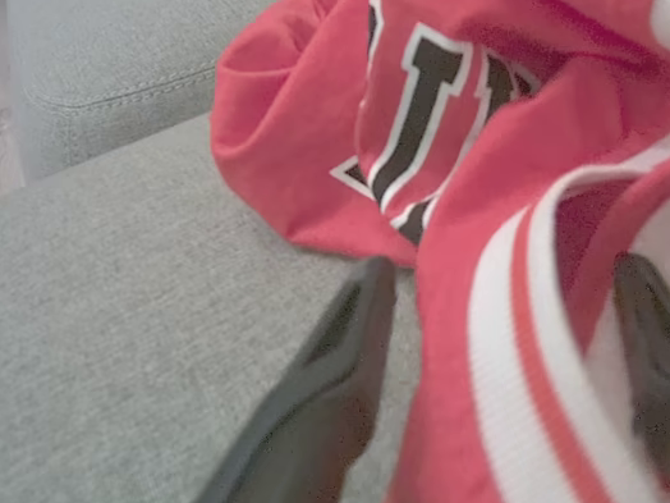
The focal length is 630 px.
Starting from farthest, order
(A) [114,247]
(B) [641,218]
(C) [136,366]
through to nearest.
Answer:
(A) [114,247] → (C) [136,366] → (B) [641,218]

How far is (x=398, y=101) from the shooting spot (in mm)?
126

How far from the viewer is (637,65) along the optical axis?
3.97 inches

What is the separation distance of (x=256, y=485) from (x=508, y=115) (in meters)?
0.071

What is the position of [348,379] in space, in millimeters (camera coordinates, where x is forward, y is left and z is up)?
(85, -2, -17)

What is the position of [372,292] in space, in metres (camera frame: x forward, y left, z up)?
(0.098, -0.006, -0.006)

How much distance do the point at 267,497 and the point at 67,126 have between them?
0.401 m

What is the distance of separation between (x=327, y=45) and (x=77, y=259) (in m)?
0.093

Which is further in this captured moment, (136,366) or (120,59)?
(120,59)

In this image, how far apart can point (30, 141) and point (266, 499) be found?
0.443 meters

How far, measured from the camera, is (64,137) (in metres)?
0.430

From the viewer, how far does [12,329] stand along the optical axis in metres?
0.172

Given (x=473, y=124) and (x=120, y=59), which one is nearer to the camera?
(x=473, y=124)

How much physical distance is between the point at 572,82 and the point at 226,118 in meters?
0.090

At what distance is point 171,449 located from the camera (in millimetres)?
129

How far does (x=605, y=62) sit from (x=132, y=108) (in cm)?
35.6

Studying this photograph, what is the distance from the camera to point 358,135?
0.141 m

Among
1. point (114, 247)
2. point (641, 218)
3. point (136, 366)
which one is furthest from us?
point (114, 247)

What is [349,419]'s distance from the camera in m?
0.084

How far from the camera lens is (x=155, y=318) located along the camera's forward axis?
0.160 metres

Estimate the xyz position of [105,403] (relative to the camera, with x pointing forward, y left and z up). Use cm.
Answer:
(14.3, 4.5, -3.1)

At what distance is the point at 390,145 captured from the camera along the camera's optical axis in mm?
134

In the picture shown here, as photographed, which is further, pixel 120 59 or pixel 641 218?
pixel 120 59
